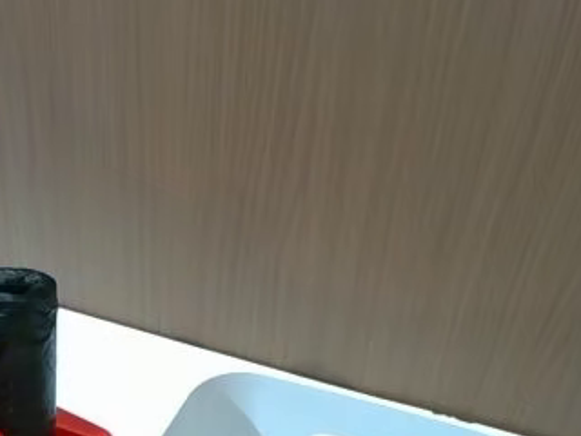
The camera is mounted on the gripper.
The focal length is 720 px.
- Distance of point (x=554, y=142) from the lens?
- About 41.6 cm.
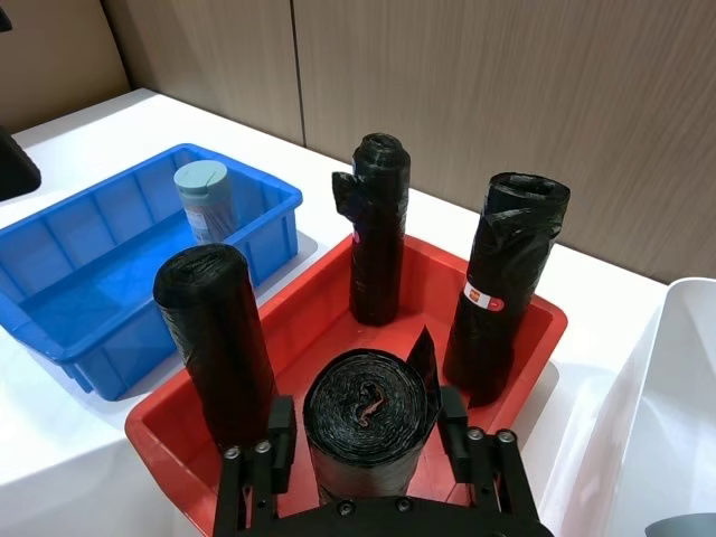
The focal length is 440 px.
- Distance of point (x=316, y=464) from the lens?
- About 15.7 cm.
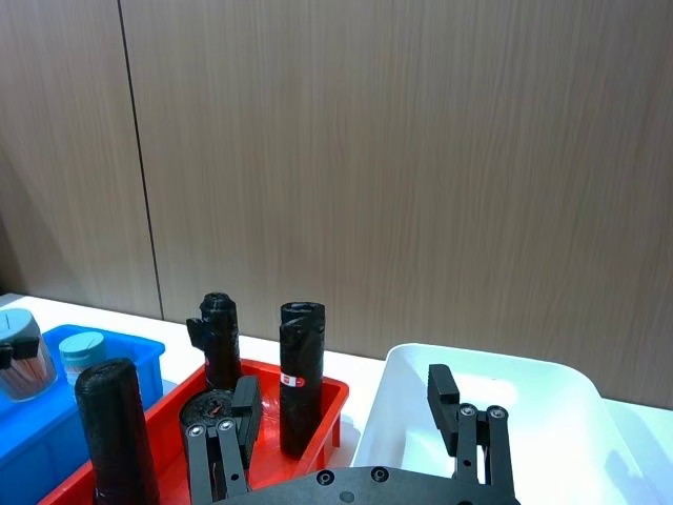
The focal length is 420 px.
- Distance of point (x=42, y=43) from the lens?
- About 65.0 cm.
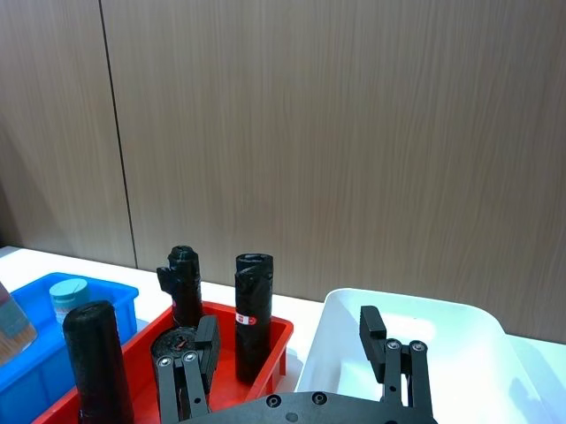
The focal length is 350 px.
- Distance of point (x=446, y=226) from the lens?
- About 53.0 cm.
